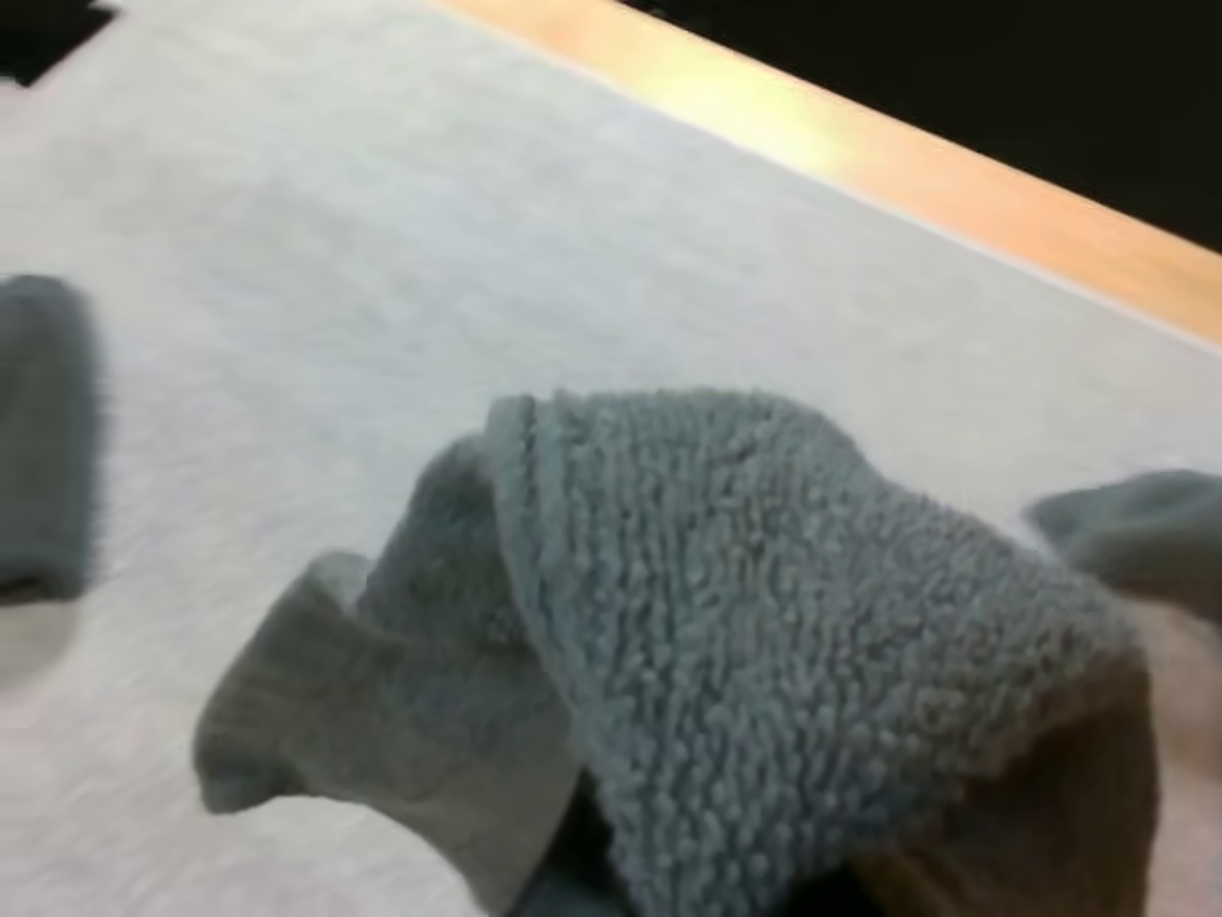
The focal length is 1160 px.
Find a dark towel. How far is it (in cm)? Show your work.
Position in the image: (48, 367)
Edge pixels: (49, 279), (49, 597)
Apparent size = 597 − 279 = 318 px
Actual size ≈ 13.5 cm
Distance = focal length × actual size ÷ apparent size = 1160 × 13.5 ÷ 318 = 49.2 cm
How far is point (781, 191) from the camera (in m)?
0.560
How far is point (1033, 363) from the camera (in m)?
0.508
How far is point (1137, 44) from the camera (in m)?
0.600
